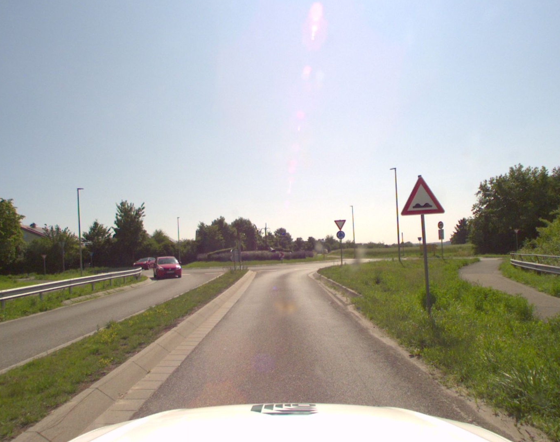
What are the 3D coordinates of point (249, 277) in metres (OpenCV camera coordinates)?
(-1.87, 3.35, 23.30)

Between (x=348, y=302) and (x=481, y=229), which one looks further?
(x=481, y=229)

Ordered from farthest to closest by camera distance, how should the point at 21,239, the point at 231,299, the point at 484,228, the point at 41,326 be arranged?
the point at 484,228 → the point at 21,239 → the point at 231,299 → the point at 41,326

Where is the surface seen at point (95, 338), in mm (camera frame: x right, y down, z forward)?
(-2572, 1614, 5381)

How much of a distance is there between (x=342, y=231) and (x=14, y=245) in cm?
3038

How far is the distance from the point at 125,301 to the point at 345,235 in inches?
720

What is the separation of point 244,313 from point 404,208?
4044 mm

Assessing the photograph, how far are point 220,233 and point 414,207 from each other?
238ft

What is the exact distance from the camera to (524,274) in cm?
1727

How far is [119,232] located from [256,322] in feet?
202

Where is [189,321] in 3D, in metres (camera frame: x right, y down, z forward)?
(-1.71, 1.89, 7.35)

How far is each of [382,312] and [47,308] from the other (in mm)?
10692

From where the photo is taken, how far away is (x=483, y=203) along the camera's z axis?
61.8 metres

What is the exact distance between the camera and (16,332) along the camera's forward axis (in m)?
7.50

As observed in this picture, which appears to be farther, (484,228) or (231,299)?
(484,228)

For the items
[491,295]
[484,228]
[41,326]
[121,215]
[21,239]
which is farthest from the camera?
[121,215]

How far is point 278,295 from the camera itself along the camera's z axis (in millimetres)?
12302

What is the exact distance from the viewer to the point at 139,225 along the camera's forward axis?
64.6 metres

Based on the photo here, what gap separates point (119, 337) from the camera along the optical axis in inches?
201

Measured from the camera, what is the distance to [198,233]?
75.7 m

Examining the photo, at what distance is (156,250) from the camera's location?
67777 mm

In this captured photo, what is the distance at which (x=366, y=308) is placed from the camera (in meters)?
8.73

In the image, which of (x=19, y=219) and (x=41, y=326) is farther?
(x=19, y=219)
